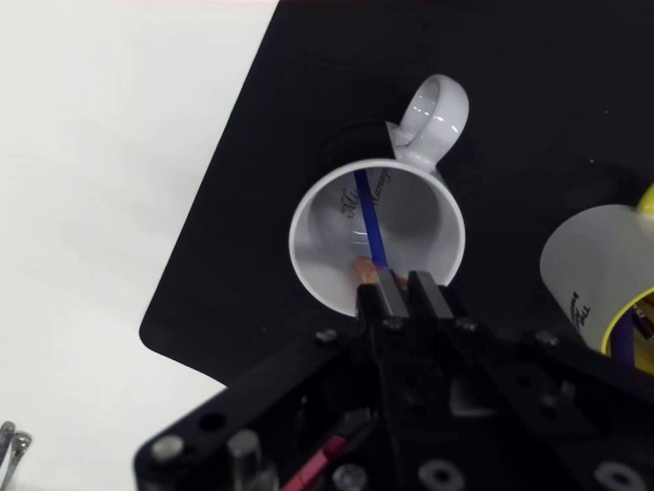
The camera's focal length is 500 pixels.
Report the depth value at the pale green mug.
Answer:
No pale green mug in view, so I can't say.
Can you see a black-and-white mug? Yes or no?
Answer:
yes
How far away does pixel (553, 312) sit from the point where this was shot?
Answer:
Pixel (553, 312) has a depth from the camera of 37.8 centimetres.
